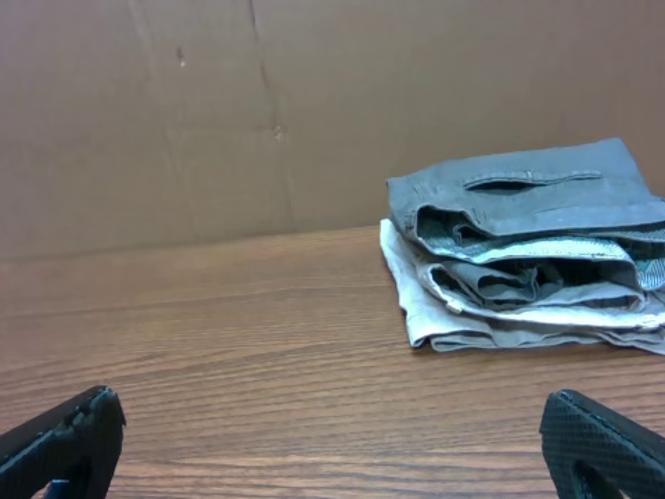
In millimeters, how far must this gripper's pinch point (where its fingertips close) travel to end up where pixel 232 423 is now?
277

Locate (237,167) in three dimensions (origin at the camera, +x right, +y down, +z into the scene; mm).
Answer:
(-131, -114, 621)

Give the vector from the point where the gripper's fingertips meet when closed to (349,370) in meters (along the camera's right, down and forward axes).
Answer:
(0.015, 0.067, 0.284)

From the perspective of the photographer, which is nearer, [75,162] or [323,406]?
[323,406]

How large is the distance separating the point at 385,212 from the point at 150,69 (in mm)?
362

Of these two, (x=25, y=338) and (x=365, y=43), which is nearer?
(x=25, y=338)

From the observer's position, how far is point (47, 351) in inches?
18.09

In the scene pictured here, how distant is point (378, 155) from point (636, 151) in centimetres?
34.2

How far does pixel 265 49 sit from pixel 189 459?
0.461m

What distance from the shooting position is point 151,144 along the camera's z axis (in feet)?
1.997

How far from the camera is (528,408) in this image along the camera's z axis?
0.319 m

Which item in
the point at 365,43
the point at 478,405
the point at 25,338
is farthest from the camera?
the point at 365,43

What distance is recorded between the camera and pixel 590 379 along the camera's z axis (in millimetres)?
335

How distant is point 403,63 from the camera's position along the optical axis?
55.6 centimetres

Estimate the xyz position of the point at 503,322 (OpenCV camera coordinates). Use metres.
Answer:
(0.141, 0.060, 0.370)

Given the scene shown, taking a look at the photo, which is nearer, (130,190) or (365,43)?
(365,43)

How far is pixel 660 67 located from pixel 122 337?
0.701m

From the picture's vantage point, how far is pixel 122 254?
66.7 cm

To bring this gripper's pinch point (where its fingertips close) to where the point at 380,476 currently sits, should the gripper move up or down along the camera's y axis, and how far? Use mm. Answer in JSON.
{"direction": "down", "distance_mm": 110}

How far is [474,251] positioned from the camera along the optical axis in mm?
359

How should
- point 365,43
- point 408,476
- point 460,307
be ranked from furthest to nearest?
1. point 365,43
2. point 460,307
3. point 408,476

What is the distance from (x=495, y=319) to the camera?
1.210 feet

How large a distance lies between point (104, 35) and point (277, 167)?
0.264m

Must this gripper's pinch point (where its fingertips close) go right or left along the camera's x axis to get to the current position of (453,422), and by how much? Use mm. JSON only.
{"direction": "right", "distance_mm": 86}

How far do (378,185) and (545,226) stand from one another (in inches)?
11.73

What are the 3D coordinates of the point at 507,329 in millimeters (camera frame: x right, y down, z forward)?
(144, 66, 370)

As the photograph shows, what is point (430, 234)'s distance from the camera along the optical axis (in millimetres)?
372
